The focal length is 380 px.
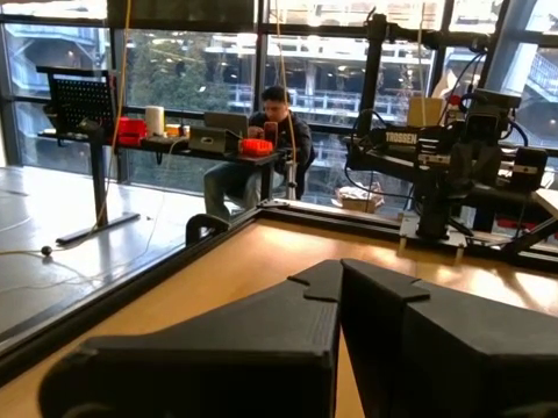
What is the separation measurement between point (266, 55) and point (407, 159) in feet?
8.940

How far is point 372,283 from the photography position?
75 millimetres

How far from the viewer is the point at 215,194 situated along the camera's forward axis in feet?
8.859

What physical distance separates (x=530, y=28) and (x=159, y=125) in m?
2.832

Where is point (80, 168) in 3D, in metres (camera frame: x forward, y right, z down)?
(4.022, -2.038, -0.414)

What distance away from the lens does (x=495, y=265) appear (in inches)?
27.93

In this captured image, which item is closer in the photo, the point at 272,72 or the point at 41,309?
the point at 41,309

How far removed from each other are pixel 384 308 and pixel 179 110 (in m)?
3.722

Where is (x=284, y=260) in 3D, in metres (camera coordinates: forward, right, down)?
(0.663, 0.011, 0.091)

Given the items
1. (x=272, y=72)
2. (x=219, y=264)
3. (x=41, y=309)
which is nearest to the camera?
(x=219, y=264)

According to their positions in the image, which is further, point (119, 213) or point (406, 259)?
point (119, 213)

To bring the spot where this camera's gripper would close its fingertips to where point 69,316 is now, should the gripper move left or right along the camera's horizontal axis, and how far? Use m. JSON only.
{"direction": "left", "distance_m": 0.252}

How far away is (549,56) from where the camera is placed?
270.6 centimetres

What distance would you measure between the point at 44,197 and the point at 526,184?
4019mm

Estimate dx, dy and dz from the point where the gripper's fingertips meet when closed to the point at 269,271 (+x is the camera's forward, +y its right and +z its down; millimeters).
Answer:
(512, -33, 82)

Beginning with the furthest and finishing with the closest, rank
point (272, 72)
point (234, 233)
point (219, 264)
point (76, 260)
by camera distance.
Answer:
1. point (272, 72)
2. point (76, 260)
3. point (234, 233)
4. point (219, 264)

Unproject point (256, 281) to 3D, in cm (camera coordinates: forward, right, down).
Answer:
(58.0, -3.4, 11.1)

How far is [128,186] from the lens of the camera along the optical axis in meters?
4.090

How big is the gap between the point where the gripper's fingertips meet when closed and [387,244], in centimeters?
70.7

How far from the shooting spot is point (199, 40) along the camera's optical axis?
3370 millimetres

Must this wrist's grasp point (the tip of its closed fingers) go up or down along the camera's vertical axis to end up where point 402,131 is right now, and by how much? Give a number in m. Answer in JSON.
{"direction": "up", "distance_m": 0.193}

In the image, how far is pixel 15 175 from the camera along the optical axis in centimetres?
420.0

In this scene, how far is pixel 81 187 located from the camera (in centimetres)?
400.9

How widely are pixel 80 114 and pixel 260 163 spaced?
1.253 m

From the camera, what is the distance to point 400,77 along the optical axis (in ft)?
9.518

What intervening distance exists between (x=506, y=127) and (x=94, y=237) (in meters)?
2.982

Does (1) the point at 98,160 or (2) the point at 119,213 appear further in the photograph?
(2) the point at 119,213
